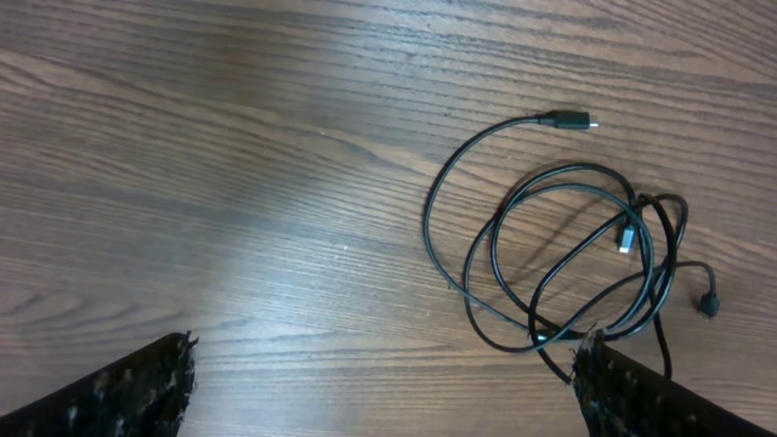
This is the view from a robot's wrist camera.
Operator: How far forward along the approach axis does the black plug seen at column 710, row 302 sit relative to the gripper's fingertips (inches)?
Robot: 8.8
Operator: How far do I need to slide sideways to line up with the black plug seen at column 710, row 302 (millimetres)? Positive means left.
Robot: -300
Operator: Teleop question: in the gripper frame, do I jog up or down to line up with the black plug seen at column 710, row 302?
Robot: down
